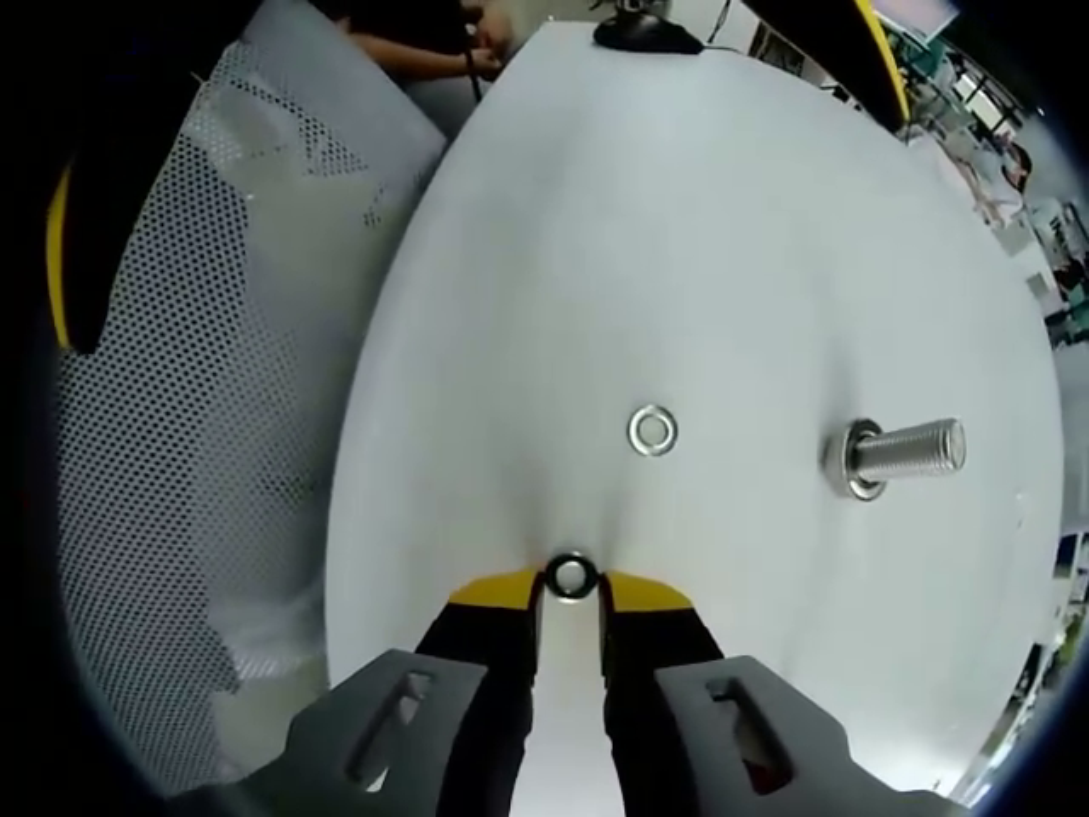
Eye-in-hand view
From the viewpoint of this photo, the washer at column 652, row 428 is 132 millimeters away.
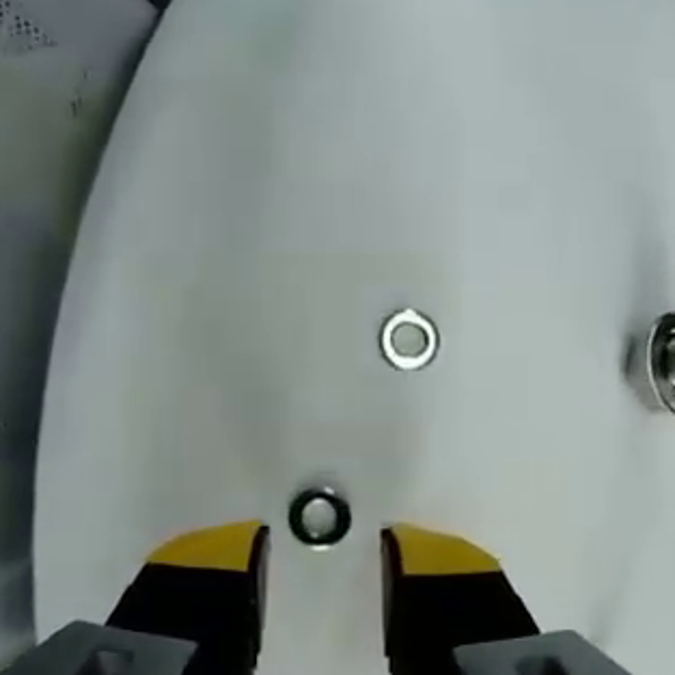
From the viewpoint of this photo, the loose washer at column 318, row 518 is 133 millimeters away.
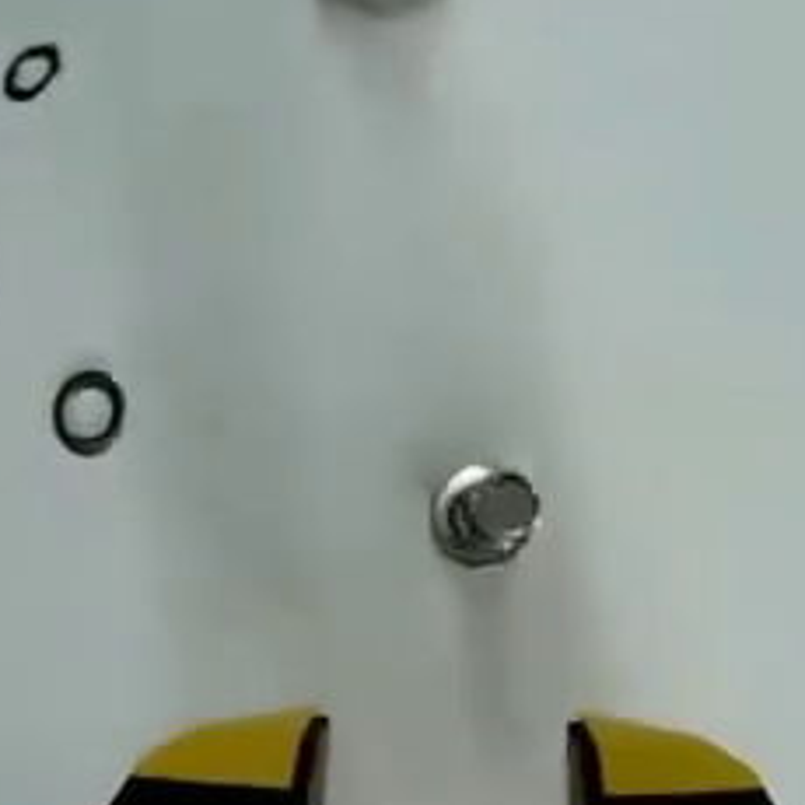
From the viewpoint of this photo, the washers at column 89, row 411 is 151 millimeters away.
